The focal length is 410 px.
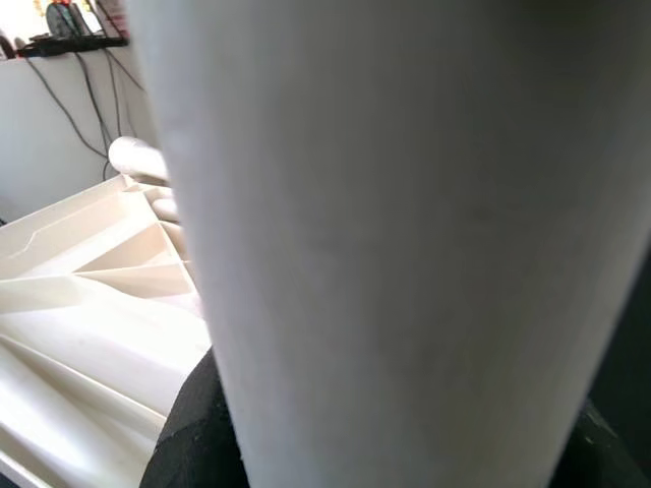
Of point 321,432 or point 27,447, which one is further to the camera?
point 27,447

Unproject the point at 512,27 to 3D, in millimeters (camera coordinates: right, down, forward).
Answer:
(16, -19, 36)

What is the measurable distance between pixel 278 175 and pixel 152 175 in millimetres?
409

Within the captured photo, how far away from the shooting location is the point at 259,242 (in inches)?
1.95

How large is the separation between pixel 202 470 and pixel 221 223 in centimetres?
3.7

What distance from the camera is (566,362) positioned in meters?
0.055

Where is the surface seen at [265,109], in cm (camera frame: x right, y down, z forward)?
(-0.6, -1.4, 4.4)

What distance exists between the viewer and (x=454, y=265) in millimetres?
45

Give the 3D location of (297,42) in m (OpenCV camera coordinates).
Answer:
(-0.003, -0.020, 0.041)

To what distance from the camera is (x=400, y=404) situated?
0.052m

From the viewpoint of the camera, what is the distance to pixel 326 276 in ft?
0.157

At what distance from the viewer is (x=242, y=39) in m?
0.042

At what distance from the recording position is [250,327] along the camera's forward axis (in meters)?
0.055

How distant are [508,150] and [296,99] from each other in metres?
0.022

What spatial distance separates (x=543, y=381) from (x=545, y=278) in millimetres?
17

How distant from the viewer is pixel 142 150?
45.4 centimetres

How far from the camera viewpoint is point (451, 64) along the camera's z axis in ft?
0.127

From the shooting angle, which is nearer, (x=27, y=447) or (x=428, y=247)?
(x=428, y=247)

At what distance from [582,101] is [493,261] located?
0.018m
